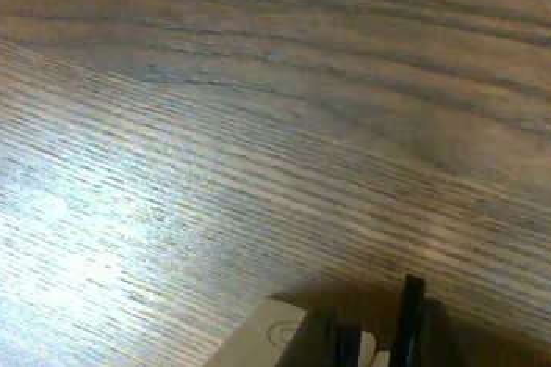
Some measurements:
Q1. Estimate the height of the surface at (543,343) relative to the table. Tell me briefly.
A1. The surface at (543,343) is 0.0 centimeters above the table.

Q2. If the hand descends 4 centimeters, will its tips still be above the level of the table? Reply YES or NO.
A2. NO.

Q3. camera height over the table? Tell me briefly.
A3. The lens's height over the table is 10.2 centimeters.

